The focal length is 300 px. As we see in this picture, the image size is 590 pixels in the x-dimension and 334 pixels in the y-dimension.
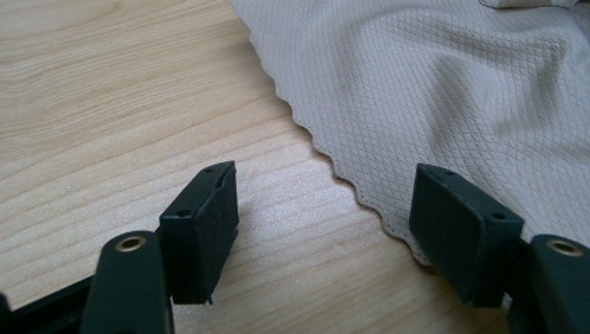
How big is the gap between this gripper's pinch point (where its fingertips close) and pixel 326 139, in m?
0.02

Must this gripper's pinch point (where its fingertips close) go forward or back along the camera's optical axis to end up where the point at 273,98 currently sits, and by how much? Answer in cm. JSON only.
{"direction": "forward", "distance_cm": 2.3}

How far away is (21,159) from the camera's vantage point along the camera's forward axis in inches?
4.70

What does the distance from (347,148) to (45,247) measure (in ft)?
0.37

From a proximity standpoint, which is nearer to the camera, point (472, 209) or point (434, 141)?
point (472, 209)

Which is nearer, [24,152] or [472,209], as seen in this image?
[472,209]

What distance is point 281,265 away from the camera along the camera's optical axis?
9.9cm

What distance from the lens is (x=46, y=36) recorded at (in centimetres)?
15.7

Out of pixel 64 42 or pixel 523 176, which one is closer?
pixel 523 176

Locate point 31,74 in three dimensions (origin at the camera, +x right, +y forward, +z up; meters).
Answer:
(-0.126, 0.143, 0.044)

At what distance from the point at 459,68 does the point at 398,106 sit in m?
0.04

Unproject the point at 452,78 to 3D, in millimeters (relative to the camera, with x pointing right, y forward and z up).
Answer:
(75, 143, 42)

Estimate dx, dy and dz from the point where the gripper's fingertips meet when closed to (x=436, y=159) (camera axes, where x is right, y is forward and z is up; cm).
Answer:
(4.5, 0.3, 1.1)

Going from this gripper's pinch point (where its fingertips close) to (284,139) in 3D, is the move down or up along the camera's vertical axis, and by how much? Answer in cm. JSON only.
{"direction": "up", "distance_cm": 1.9}

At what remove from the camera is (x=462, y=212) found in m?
0.07

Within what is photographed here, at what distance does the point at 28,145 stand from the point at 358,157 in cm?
13.4

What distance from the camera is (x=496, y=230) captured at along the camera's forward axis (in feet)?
0.21

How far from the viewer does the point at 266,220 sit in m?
0.11

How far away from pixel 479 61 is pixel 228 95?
0.409ft

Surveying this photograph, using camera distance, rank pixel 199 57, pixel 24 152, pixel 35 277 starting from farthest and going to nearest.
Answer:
pixel 199 57 → pixel 24 152 → pixel 35 277

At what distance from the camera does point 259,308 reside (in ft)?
0.30

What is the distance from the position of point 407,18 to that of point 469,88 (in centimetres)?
5.1

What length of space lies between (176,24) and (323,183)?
0.12 meters

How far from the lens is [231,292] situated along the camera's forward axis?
95 millimetres

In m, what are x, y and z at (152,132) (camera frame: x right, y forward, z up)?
(-0.060, 0.126, 0.014)

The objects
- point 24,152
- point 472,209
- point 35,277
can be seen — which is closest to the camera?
point 472,209

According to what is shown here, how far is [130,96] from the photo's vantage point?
0.14 meters
